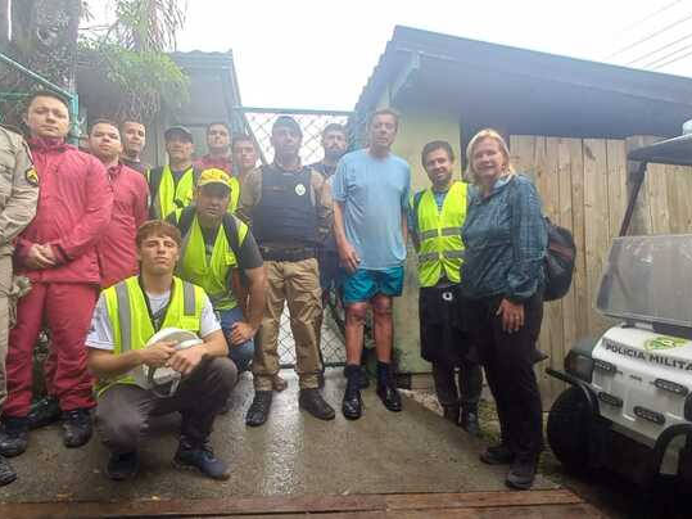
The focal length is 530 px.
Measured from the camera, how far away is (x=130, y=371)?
2460 mm

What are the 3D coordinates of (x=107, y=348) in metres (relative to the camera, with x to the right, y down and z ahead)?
(-1.08, 0.40, 2.35)

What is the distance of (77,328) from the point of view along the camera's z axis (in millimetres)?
2798

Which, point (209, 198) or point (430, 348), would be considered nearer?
point (209, 198)

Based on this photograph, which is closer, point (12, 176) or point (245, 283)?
point (12, 176)

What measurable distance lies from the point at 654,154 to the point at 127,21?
5.53 meters

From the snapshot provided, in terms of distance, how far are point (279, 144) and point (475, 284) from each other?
66.6 inches

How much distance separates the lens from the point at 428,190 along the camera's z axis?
147 inches

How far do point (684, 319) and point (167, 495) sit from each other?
264cm

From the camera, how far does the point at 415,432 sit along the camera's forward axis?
3254 mm

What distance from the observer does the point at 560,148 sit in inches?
192

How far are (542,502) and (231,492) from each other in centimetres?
144

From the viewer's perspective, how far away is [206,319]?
259 centimetres

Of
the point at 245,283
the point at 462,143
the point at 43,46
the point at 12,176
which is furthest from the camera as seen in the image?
the point at 462,143

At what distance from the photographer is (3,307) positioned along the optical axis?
8.13ft

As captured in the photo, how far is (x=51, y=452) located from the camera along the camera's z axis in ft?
8.78

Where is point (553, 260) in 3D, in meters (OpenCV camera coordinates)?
(1.11, 0.00, 2.87)

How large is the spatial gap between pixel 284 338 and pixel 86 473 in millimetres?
2737

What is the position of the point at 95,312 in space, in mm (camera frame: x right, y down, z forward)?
(-1155, 245, 2396)

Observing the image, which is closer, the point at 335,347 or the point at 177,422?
the point at 177,422

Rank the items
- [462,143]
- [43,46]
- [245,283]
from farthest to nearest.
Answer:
[462,143], [43,46], [245,283]

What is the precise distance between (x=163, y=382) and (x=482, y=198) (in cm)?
192

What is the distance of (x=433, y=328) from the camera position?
3.54m
